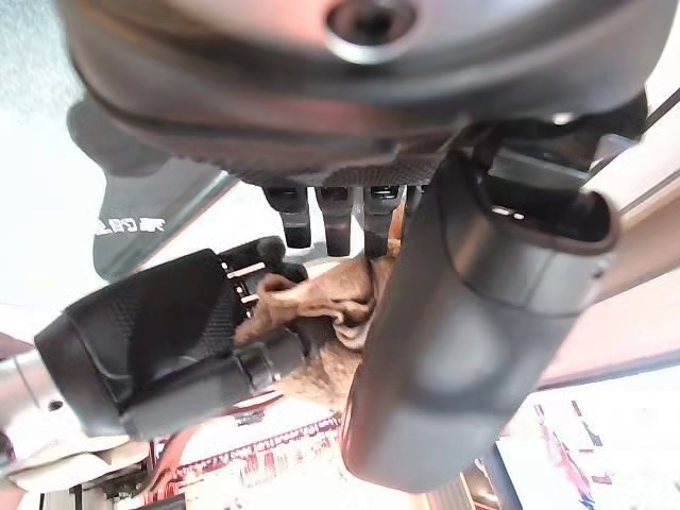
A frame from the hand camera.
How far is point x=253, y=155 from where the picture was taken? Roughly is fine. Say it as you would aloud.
Seven centimetres
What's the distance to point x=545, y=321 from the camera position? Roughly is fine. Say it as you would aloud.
Six centimetres
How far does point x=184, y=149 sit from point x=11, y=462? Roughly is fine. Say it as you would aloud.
Twenty-two centimetres
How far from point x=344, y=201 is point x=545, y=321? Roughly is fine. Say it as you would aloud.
Nine centimetres
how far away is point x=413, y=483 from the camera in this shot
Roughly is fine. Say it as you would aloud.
Ten centimetres
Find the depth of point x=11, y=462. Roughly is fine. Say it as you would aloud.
Sixteen centimetres
